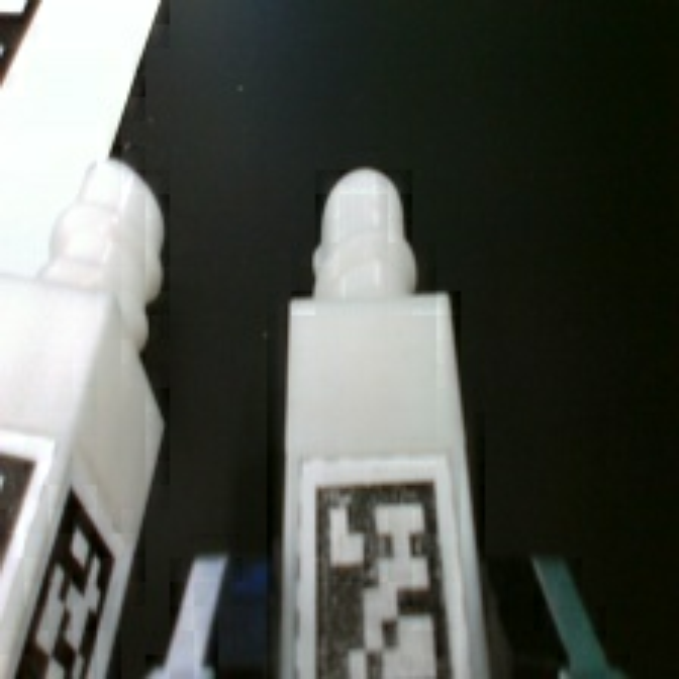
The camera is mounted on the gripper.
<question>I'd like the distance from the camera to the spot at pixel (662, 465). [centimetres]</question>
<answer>About 11.1 centimetres.</answer>
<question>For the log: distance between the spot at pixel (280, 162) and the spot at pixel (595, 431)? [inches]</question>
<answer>About 3.8 inches.</answer>
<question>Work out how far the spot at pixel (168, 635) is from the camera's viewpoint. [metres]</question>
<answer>About 0.101 metres.</answer>
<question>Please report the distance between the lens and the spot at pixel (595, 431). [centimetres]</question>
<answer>About 11.4 centimetres.</answer>
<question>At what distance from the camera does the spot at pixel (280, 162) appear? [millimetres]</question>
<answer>About 149 millimetres.</answer>
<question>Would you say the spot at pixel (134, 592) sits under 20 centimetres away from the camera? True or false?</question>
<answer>True.</answer>
